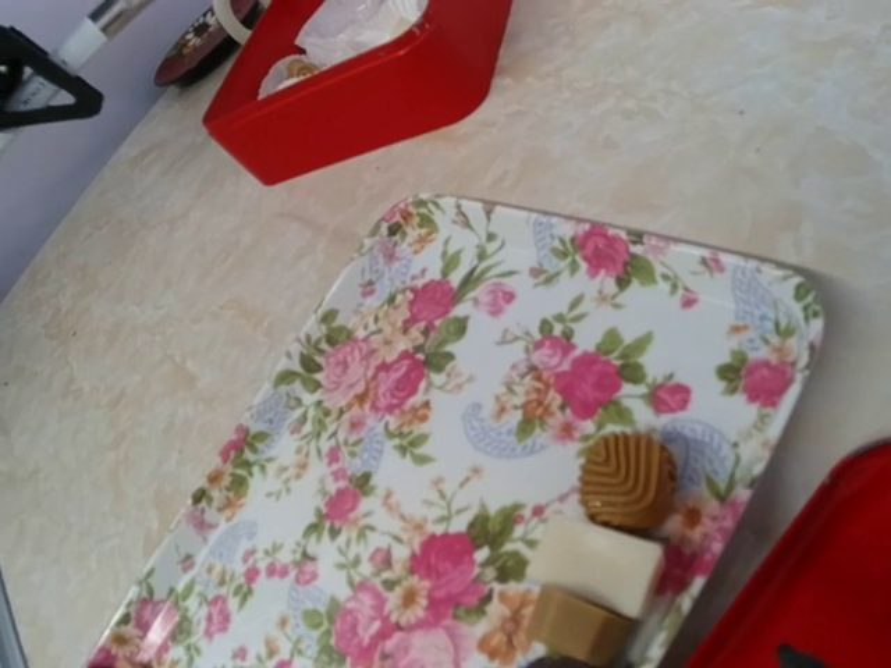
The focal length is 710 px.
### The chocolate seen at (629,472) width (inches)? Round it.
Around 1 inch, I'd say.

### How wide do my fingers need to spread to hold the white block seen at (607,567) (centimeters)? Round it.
roughly 2 centimeters

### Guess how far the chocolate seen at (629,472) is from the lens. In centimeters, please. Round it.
Somewhere near 20 centimeters.

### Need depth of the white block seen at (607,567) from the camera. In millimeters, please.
Estimated at 187 millimeters.

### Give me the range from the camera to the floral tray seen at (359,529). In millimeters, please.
Maybe 262 millimeters.

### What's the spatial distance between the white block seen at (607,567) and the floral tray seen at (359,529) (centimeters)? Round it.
11 centimeters or so.

